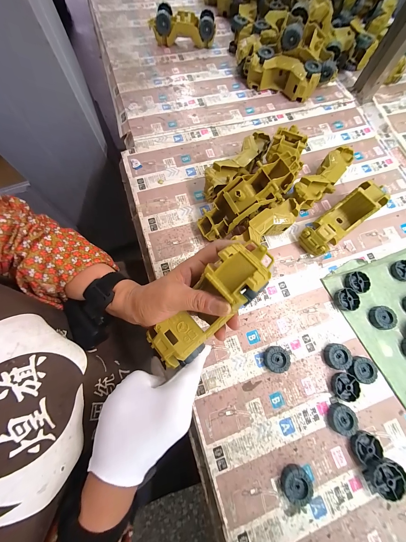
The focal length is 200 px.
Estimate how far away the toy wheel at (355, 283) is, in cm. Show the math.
Edge pixels: (344, 282), (370, 282)
Actual size ≈ 4.8 cm
Apparent size = 370 − 344 = 26 px
Depth = focal length × actual size ÷ apparent size = 200 × 4.8 ÷ 26 = 36.9 cm
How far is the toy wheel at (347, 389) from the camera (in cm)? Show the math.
Edge pixels: (330, 387), (360, 387)
Actual size ≈ 4.6 cm
Apparent size = 360 − 330 = 30 px
Depth = focal length × actual size ÷ apparent size = 200 × 4.6 ÷ 30 = 30.7 cm
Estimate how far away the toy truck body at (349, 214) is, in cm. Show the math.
Edge pixels: (302, 249), (381, 187)
Actual size ≈ 18.4 cm
Apparent size = √((381 − 302)² + (249 − 187)²) = 100 px
Depth = focal length × actual size ÷ apparent size = 200 × 18.4 ÷ 100 = 36.8 cm
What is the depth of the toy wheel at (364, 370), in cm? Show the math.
Edge pixels: (348, 370), (377, 370)
Actual size ≈ 4.7 cm
Apparent size = 377 − 348 = 29 px
Depth = focal length × actual size ÷ apparent size = 200 × 4.7 ÷ 29 = 32.4 cm
